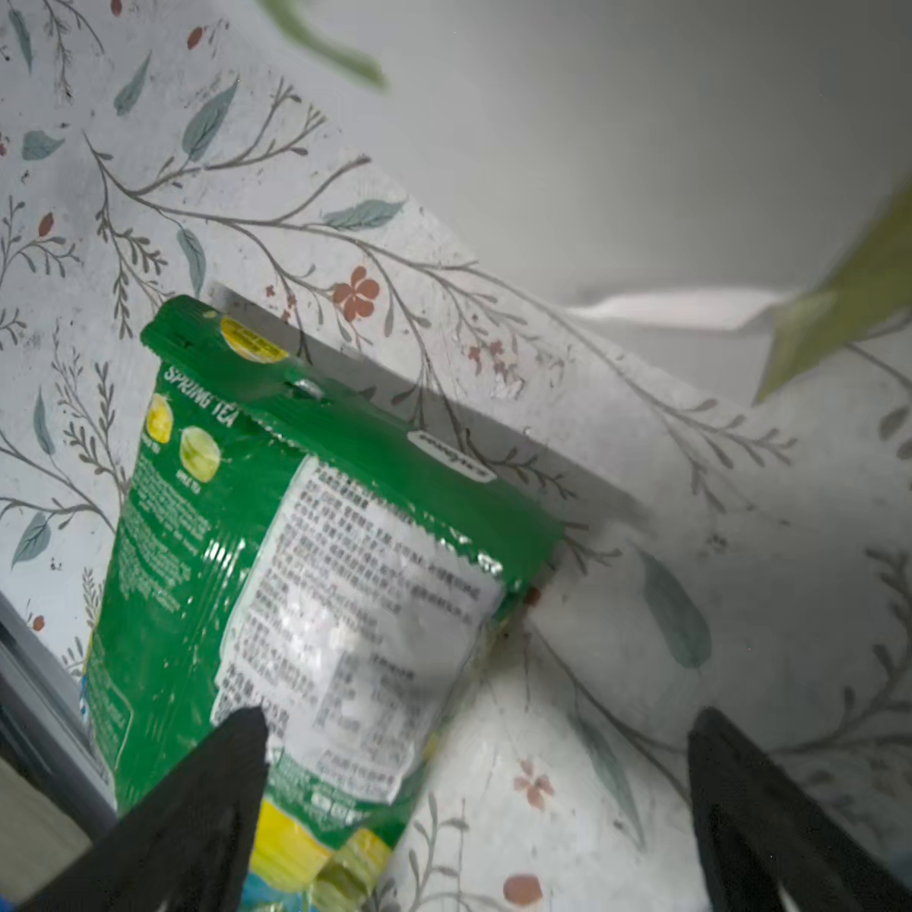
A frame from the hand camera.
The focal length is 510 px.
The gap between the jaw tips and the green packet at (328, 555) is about 0.050 metres.
